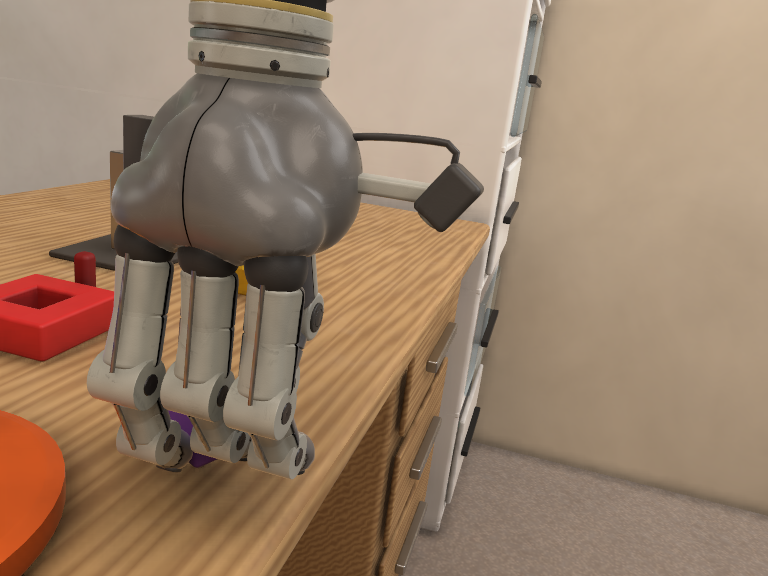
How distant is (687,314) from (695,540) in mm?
556

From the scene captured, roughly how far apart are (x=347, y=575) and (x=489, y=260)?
2.165ft

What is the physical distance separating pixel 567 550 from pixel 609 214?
2.684 feet

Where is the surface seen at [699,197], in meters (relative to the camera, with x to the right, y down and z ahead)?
(0.765, -0.219, 1.513)

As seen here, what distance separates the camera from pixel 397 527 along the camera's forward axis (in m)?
1.026

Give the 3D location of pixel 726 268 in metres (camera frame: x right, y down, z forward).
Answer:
(0.844, -0.048, 1.538)

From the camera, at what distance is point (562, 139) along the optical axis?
1.562 metres

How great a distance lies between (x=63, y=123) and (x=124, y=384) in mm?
1381

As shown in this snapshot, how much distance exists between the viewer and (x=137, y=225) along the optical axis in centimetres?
24.7

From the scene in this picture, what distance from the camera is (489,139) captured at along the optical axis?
1175mm

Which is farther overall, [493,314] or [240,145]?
[493,314]

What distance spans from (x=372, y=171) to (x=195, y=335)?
1028mm

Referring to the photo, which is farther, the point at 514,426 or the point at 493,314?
the point at 514,426

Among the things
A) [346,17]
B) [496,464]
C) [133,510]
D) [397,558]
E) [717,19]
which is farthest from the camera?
[496,464]

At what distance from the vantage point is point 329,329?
587 mm

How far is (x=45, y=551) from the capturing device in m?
0.288

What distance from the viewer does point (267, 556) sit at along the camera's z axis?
0.307 m

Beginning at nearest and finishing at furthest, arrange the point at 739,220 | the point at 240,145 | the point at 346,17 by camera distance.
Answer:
1. the point at 240,145
2. the point at 346,17
3. the point at 739,220

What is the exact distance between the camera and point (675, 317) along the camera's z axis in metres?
1.601

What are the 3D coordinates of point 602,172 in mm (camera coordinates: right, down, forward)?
(545, -288, 1557)

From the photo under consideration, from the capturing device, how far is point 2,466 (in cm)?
30.9

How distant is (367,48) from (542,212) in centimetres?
67.1

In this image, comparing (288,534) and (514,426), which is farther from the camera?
(514,426)
